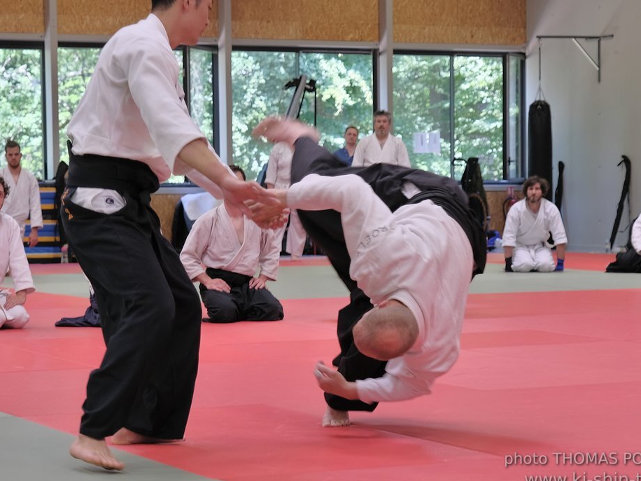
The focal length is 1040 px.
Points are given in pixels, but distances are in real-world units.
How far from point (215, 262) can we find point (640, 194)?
374 inches

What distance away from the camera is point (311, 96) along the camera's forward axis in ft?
53.6

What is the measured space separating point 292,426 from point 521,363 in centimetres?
173

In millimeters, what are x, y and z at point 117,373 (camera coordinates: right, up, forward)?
(-560, -366, 2860)

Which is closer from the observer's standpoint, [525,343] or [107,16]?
[525,343]

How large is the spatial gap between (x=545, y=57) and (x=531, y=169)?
1930 mm

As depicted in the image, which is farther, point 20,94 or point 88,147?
point 20,94

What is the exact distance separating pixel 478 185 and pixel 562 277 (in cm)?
548

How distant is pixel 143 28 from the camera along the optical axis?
2.99 m

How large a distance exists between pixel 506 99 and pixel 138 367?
15.4 m

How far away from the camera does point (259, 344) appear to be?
5.86 m

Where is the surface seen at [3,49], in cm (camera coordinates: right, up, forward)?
(-458, 276, 1491)

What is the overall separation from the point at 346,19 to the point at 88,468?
46.2 feet

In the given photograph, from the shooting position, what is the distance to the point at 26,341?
6.04 m

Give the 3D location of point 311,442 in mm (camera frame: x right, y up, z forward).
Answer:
(-30, -630, 3246)

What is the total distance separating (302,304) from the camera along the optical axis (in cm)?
822

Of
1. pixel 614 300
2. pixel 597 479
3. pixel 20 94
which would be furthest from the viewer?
pixel 20 94

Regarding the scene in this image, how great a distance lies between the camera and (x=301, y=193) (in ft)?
10.4

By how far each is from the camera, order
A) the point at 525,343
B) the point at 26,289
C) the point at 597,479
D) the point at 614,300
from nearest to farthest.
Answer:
1. the point at 597,479
2. the point at 525,343
3. the point at 26,289
4. the point at 614,300

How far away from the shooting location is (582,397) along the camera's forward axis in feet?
12.9

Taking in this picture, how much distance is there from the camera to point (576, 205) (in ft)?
54.4

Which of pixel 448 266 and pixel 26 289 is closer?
pixel 448 266

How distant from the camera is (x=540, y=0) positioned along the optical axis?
17.2 metres
